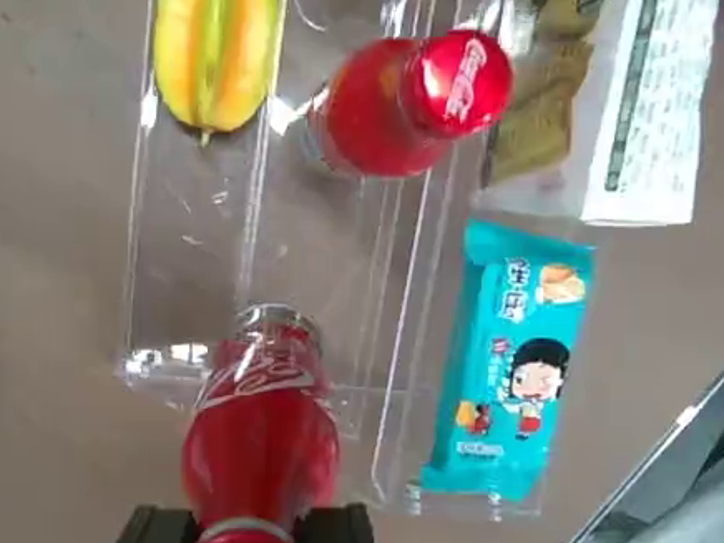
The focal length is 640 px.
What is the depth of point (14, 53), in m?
0.39
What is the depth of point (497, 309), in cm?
26.5
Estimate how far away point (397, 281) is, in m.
0.45
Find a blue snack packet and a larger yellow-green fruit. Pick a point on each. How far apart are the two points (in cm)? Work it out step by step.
Blue snack packet: pixel (512, 352), depth ~ 27.0 cm
Larger yellow-green fruit: pixel (213, 30), depth ~ 33.9 cm
Offset in the image plane ~ 21.6 cm
Depth offset = 33.9 - 27.0 = 6.9 cm
Distance = sqrt(offset in the image plane**2 + depth offset**2) = sqrt(21.6**2 + 6.9**2) = 22.7 cm
